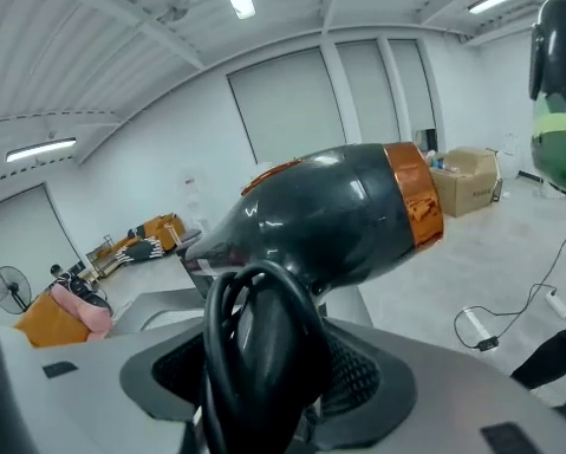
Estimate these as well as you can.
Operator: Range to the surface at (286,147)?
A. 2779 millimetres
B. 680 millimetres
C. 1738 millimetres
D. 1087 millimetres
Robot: A.
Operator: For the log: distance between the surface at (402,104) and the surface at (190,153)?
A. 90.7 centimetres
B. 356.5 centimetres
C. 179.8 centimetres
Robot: B.
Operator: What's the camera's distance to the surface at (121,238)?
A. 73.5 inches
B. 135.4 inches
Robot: B.
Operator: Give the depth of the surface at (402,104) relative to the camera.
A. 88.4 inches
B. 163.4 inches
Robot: A.
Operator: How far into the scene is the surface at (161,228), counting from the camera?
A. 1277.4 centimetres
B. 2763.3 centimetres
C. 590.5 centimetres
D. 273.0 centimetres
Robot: D.
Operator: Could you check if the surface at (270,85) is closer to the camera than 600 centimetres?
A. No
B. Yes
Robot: B.
